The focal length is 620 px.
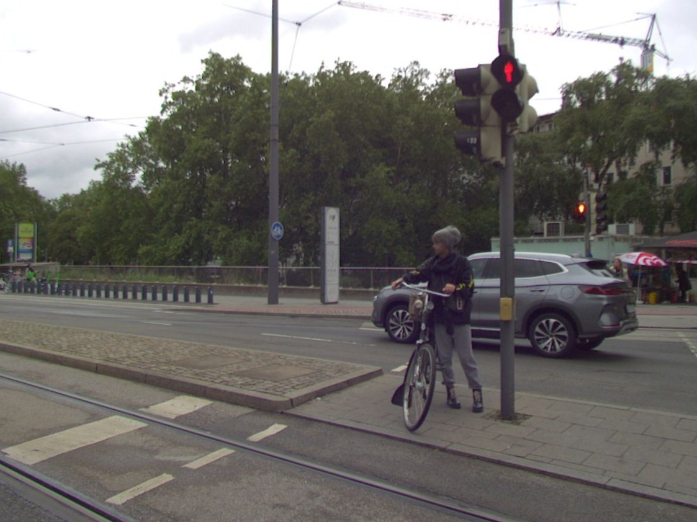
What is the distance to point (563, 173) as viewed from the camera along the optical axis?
49363 millimetres

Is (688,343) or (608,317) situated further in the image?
(688,343)

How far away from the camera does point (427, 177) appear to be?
70.5m

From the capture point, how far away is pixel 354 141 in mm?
54770

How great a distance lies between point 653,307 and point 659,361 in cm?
79

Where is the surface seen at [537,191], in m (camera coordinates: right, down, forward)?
(14.92, -5.41, 50.17)

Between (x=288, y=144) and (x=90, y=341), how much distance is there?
5024 centimetres

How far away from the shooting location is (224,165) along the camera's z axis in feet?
209

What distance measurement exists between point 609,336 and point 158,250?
58285 millimetres

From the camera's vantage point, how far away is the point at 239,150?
6340 centimetres

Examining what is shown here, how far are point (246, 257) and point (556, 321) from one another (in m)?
45.7

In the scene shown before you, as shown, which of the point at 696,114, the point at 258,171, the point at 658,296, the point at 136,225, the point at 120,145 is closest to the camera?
the point at 658,296

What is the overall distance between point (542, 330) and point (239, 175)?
1998 inches

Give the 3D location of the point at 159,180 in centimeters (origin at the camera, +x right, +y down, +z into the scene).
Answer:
(-2056, -853, 6563)

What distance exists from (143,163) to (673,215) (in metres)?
53.9

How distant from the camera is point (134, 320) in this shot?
15145 millimetres

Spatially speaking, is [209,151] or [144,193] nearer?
[209,151]

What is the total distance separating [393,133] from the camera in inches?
2237

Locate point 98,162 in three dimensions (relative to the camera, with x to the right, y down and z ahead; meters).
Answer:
(-28.93, -11.08, 69.63)

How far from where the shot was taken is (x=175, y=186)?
6219cm

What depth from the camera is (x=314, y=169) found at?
6056 centimetres

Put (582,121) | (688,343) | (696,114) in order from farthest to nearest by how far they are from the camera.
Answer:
(582,121) → (696,114) → (688,343)

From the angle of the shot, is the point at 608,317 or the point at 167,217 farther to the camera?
the point at 167,217
